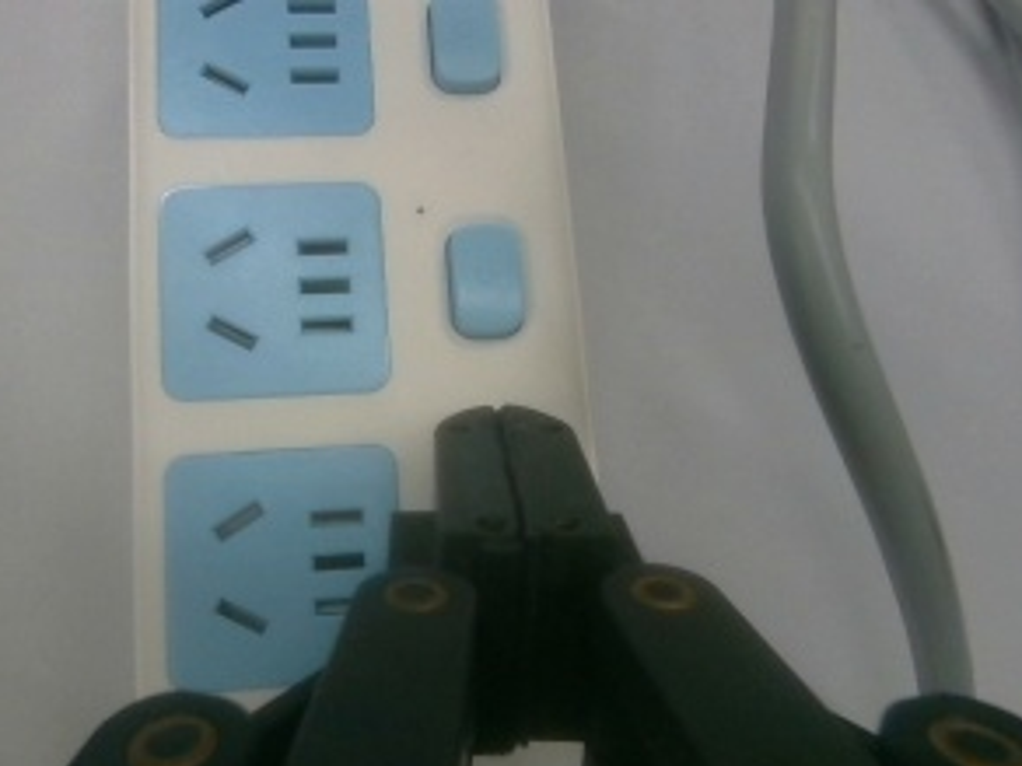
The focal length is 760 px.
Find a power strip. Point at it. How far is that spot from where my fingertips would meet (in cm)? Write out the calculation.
Where the fingertips would meet: at (489, 463), depth ~ 11.2 cm
Power strip: at (355, 295), depth ~ 11.8 cm
Forward = object depth - fingertip depth = 11.8 - 11.2 = 0.6 cm
Right of the fingertips ~ -2.0 cm
Down from the fingertips ~ -2.6 cm
Straight-line distance = sqrt(forward**2 + right**2 + down**2) = sqrt(0.6**2 + (-2.0)**2 + (-2.6)**2) = 3.3 cm
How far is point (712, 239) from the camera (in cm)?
15.9
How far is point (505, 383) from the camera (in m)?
0.118
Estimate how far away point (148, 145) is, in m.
0.119
